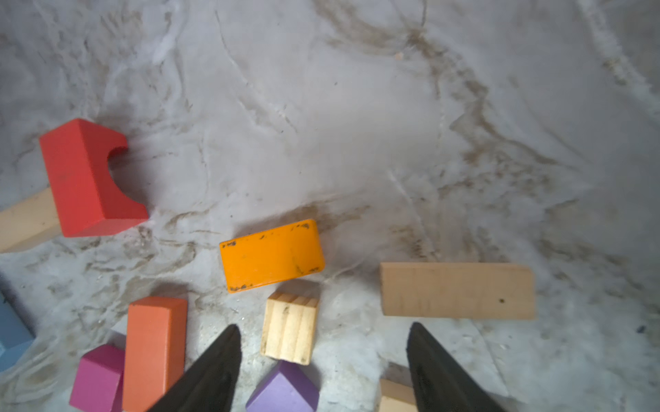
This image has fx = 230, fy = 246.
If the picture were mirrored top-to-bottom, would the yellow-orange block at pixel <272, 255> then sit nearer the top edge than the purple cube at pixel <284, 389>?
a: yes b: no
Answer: b
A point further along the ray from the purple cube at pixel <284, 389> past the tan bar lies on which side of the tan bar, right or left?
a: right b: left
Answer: a
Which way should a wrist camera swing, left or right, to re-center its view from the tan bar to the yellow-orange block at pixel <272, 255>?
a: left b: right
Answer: a
